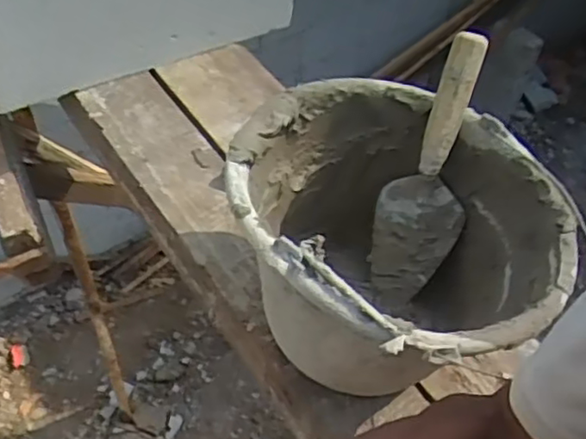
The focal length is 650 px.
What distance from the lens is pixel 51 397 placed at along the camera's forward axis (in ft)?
8.887

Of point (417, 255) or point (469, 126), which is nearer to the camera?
point (469, 126)

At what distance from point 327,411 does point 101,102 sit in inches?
20.13

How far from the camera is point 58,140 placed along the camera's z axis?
56.57 inches

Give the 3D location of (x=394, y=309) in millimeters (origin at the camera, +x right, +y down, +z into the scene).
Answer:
(107, 95, 690)

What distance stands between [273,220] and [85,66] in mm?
389

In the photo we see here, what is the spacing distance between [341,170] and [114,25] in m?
0.387

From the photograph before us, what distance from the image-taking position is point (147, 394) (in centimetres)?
266.4

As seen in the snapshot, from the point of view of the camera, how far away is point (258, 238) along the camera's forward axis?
0.499 m

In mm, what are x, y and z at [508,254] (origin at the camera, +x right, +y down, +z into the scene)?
(199, 32, 609)

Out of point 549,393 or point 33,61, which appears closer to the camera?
point 549,393

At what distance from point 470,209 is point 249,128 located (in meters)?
0.234

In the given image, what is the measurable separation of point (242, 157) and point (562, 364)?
0.313m

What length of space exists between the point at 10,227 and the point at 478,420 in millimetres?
703

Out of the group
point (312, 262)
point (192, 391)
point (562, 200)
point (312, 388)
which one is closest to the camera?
point (312, 262)

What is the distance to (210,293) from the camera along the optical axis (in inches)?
28.61

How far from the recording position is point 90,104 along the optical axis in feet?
2.828

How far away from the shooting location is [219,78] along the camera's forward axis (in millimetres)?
917

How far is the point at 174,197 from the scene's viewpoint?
2.544 feet

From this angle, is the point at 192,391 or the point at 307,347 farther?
the point at 192,391

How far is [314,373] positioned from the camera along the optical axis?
628 millimetres

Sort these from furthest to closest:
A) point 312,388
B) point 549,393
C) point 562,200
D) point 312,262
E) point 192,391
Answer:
point 192,391
point 312,388
point 562,200
point 312,262
point 549,393

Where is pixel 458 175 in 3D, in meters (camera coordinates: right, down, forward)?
(0.163, -0.044, 0.644)
